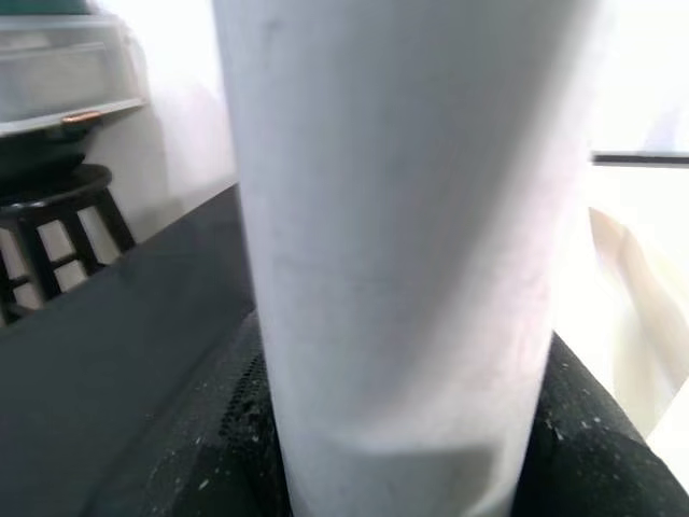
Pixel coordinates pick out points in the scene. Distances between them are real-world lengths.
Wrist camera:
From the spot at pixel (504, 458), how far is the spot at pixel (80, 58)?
0.941 metres
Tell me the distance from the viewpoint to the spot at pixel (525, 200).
0.048 metres
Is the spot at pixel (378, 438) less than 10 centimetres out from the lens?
yes
